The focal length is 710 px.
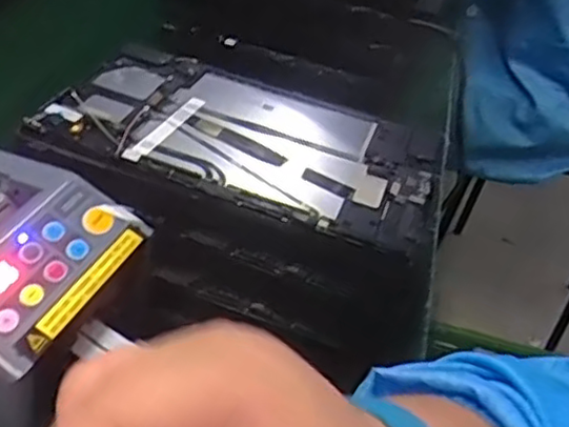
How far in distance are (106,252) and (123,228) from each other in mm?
17

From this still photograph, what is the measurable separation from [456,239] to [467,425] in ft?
5.384

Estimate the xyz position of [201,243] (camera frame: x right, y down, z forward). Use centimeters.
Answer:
(-4.8, 1.7, 40.3)

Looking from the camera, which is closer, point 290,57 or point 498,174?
point 290,57

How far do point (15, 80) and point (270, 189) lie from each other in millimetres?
836

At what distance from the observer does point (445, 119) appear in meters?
0.789

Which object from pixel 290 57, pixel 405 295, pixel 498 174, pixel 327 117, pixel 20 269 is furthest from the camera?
pixel 498 174

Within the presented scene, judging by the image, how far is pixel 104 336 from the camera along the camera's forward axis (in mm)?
324

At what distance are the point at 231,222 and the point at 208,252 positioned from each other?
0.024 meters

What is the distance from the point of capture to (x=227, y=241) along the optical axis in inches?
15.70

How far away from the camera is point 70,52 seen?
3.229 ft

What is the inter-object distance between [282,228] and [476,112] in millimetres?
906

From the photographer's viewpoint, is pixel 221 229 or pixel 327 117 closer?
pixel 221 229

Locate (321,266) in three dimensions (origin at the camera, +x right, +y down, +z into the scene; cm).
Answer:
(2.0, 2.9, 39.2)

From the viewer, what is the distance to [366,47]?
714 mm

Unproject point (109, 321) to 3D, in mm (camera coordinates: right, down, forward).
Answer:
(-83, 51, 329)

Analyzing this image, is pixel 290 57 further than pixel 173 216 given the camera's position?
Yes

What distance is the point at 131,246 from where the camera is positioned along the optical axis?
32.9 cm

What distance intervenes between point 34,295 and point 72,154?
0.136 m

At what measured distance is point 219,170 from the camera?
41.8cm

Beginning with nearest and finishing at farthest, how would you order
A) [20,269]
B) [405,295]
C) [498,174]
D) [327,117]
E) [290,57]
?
[20,269]
[405,295]
[327,117]
[290,57]
[498,174]

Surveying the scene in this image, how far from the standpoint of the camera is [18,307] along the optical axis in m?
0.282

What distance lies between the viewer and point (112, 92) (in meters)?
0.465
